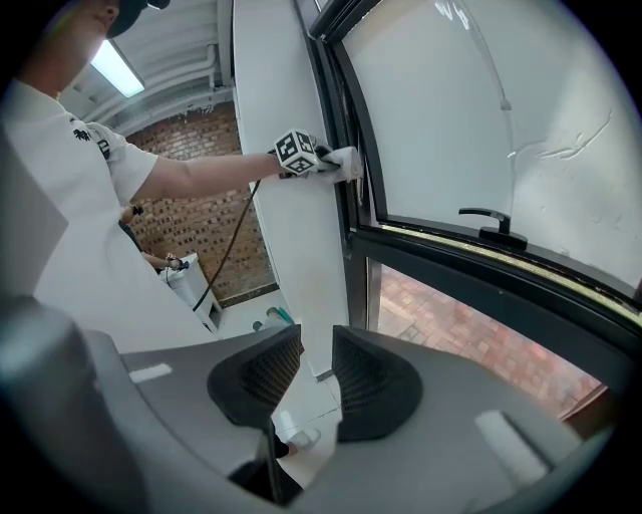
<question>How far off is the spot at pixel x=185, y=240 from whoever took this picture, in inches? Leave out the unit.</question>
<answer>50.1</answer>
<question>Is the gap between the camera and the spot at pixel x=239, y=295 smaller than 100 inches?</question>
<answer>yes</answer>
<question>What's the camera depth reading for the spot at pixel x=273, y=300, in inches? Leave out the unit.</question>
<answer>65.0</answer>
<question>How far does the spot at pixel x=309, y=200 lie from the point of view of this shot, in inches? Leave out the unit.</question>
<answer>18.4</answer>
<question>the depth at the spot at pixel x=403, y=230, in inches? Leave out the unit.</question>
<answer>16.6</answer>
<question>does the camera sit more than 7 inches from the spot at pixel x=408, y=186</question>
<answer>yes</answer>
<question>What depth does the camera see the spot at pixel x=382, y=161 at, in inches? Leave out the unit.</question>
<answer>17.0</answer>
